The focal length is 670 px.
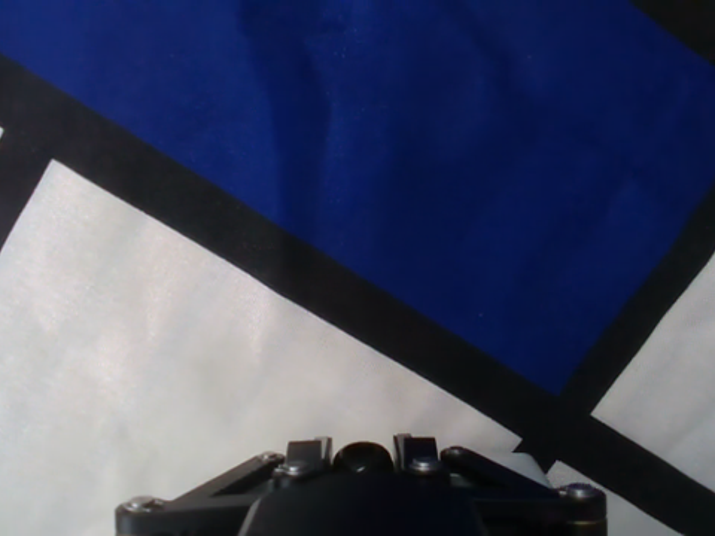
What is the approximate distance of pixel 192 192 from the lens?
28.5cm

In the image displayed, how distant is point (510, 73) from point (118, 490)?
0.26 meters

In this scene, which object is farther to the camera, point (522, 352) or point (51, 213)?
point (522, 352)

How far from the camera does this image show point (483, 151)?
28.7 centimetres

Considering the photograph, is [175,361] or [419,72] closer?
[419,72]

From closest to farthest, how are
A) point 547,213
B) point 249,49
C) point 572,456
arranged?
1. point 249,49
2. point 547,213
3. point 572,456

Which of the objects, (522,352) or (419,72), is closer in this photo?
(419,72)

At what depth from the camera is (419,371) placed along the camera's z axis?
30.9 cm

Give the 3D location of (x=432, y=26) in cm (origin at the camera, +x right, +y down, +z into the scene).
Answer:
(3.1, -9.9, 27.5)

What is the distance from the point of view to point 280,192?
28.7 cm

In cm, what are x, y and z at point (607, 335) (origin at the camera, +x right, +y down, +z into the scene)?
(11.6, 3.1, 31.0)

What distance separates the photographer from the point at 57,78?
0.890 ft

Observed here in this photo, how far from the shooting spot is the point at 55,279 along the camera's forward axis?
29.0cm

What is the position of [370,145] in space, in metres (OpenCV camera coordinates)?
(0.005, -0.052, 0.285)

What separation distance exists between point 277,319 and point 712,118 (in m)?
0.21

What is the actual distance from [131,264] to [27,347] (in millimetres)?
59

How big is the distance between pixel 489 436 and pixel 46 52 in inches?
9.96

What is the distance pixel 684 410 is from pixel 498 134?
0.16 metres

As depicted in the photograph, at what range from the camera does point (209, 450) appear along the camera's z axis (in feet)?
1.03

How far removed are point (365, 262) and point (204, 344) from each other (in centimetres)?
8.0

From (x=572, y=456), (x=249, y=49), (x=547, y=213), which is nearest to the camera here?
(x=249, y=49)

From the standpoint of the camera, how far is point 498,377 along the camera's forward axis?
31.2 cm

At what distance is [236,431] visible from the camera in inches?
12.25
